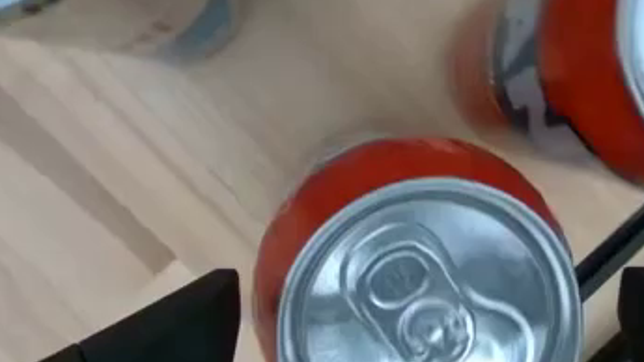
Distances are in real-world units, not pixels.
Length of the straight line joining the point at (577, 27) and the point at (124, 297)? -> Roughly 23.4 cm.
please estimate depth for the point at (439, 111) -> The camera is 22.9 cm from the point at (439, 111).
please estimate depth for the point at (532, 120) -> Close to 14.0 cm.
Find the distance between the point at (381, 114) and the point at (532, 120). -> Approximately 9.3 cm.
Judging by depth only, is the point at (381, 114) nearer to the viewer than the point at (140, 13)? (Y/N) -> N
